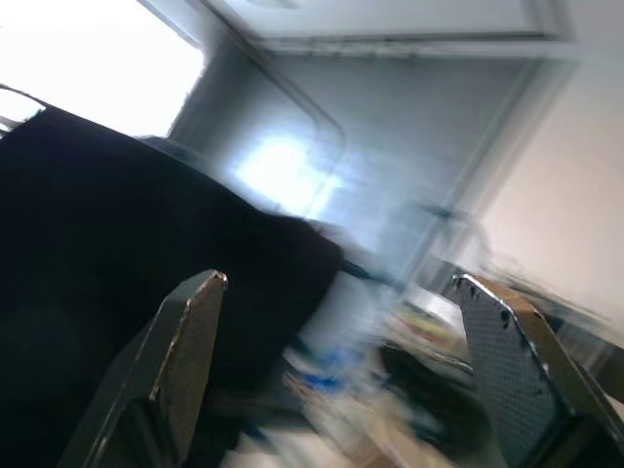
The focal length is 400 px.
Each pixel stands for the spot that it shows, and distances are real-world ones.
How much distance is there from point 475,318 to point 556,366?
31 millimetres

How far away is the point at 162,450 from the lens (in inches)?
2.75

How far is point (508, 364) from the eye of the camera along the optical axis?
80 millimetres

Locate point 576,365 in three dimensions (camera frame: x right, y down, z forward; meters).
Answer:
(0.048, 0.024, 0.071)

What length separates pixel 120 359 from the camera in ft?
0.236

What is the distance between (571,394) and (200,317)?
0.071m

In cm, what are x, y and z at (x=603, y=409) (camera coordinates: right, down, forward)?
(4.7, 2.9, 6.3)

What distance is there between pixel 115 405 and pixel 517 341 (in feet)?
0.242

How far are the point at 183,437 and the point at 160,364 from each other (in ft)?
0.059

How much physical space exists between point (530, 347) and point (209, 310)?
68 mm

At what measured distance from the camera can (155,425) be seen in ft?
0.218

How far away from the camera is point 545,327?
0.078 meters

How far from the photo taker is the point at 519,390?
0.076 m

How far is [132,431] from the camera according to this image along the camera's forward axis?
6.3cm

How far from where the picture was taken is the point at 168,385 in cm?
6.9

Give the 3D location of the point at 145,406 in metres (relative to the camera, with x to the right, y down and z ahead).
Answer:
(-0.027, 0.029, 0.064)

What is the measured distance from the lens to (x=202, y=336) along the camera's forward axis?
0.285 ft
